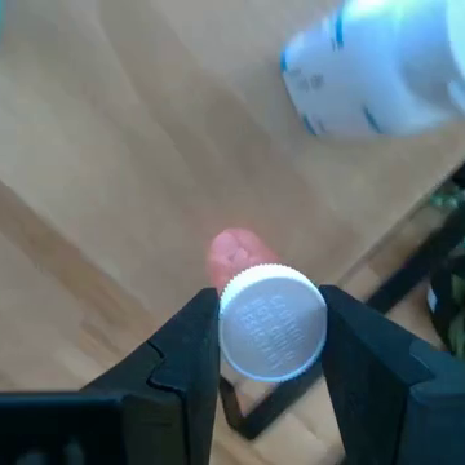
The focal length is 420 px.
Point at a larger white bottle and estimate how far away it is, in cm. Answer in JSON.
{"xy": [406, 65], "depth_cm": 9.0}
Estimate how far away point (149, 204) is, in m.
0.156
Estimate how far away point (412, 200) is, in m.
0.178
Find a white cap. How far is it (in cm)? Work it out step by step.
Pixel: (273, 305)
Edges: (273, 265), (273, 381)
Size in the image = 381 - 265 = 116 px
True size: about 2.6 cm
Depth = focal length * true size / size in the image = 420 * 2.6 / 116 = 9.4 cm
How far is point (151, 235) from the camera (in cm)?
15.9
